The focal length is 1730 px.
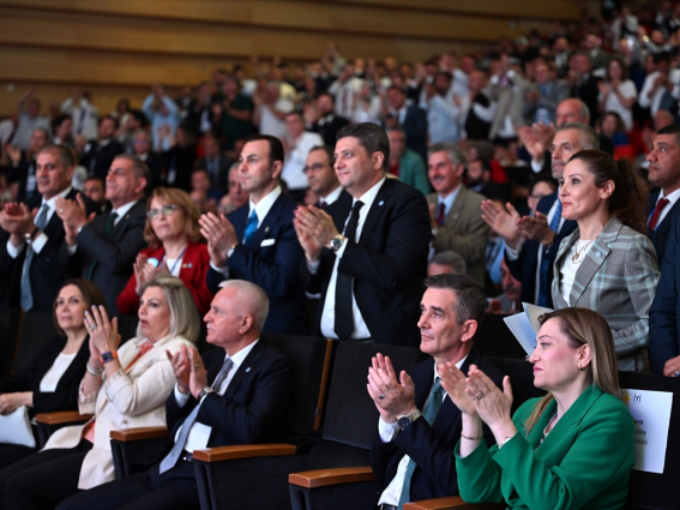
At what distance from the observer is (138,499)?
593 centimetres

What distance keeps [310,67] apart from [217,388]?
18088 millimetres

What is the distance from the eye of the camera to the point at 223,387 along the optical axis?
6464 mm

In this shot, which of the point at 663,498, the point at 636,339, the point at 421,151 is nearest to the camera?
the point at 663,498

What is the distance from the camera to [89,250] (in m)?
8.76

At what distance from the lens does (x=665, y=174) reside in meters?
7.20

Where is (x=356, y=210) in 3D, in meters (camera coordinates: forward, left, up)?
(6.85, -0.07, 0.18)

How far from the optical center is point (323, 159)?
9.88m

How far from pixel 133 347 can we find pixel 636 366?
2.84m

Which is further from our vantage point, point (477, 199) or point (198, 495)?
point (477, 199)

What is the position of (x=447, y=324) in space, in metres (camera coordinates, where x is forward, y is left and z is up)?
(5.06, -0.32, -0.20)

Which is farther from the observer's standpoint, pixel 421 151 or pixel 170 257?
pixel 421 151

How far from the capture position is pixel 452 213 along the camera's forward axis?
375 inches

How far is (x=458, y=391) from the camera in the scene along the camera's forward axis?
4.32 metres

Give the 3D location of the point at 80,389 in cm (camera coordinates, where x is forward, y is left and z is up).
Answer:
(748, 112, -58)

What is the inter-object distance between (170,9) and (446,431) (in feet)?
67.6

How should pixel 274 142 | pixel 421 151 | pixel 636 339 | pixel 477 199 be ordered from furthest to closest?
pixel 421 151 → pixel 477 199 → pixel 274 142 → pixel 636 339

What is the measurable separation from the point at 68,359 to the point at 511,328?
3.17m

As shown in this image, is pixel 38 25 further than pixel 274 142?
Yes

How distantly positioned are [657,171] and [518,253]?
26.5 inches

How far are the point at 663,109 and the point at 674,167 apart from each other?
839cm

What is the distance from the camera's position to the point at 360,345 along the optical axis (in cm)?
605

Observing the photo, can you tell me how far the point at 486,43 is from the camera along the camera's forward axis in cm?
2970
